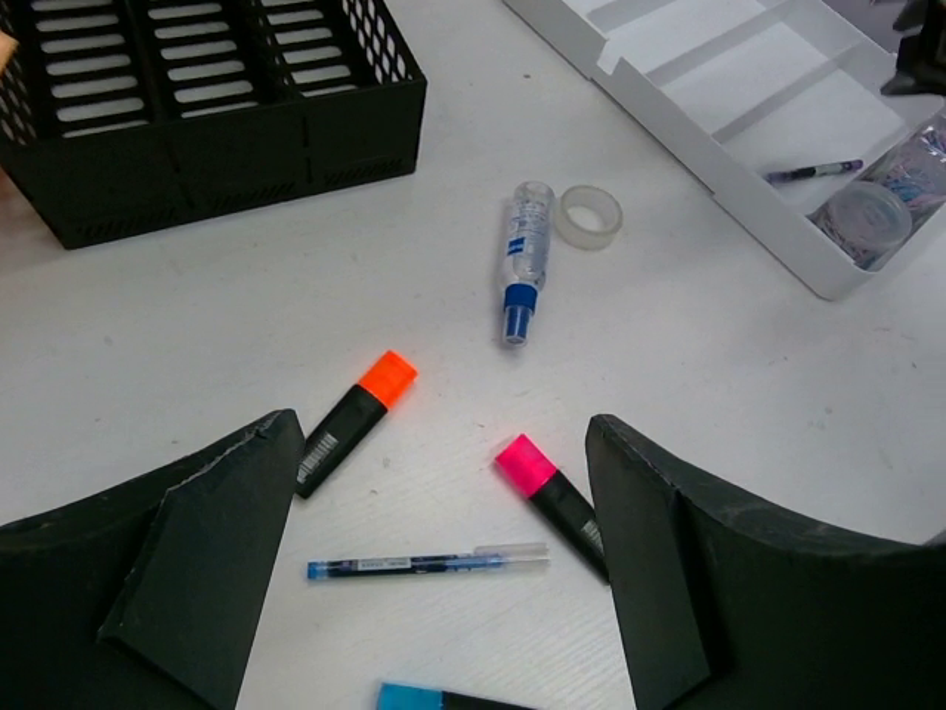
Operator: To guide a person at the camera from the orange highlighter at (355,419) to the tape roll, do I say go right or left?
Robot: right
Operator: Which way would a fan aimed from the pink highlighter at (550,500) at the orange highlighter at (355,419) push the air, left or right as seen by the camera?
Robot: left
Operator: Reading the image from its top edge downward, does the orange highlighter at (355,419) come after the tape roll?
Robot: yes
